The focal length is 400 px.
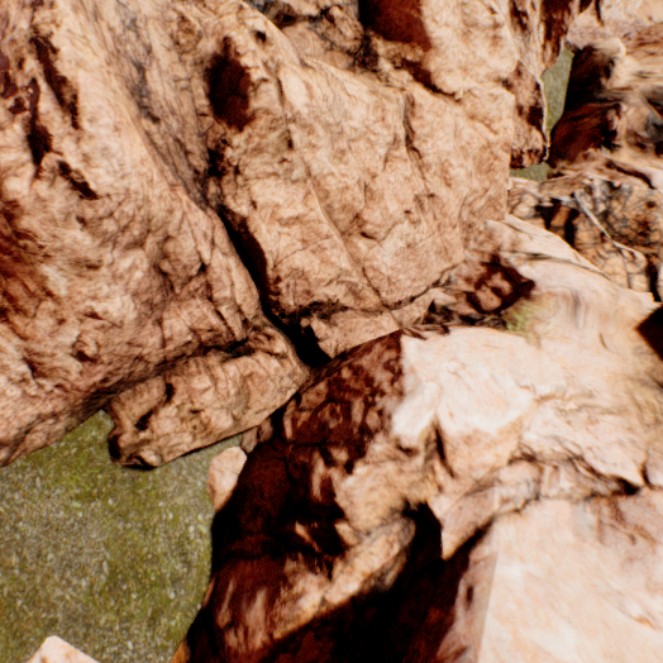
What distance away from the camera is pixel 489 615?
12.4ft

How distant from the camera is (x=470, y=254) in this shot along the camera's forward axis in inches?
328

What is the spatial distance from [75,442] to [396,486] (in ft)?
16.1

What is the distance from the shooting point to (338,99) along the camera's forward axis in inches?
258

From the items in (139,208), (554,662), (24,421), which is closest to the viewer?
(554,662)

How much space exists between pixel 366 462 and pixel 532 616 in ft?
7.21

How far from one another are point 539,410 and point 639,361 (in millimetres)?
3068

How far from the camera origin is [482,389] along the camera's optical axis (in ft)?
19.2

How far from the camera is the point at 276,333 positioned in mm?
7193

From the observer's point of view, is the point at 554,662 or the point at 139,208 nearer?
the point at 554,662

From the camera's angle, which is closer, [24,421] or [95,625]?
[95,625]

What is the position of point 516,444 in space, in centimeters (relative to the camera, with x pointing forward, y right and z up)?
(570, 259, -156)

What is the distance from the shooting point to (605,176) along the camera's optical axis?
32.0ft

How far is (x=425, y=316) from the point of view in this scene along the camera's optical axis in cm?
805

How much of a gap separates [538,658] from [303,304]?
534 cm

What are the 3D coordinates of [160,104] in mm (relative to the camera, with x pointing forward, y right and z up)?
(5681, -2459, 3278)

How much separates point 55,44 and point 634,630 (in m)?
8.88

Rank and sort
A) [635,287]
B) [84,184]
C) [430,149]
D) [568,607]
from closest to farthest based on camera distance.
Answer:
[568,607] → [84,184] → [430,149] → [635,287]

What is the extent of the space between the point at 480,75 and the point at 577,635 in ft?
27.8

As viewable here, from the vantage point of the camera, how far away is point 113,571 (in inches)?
231

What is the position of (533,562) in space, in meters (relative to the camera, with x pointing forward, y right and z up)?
(4.67, 2.27, -2.58)

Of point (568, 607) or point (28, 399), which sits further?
point (28, 399)

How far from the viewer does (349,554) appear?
5.13m
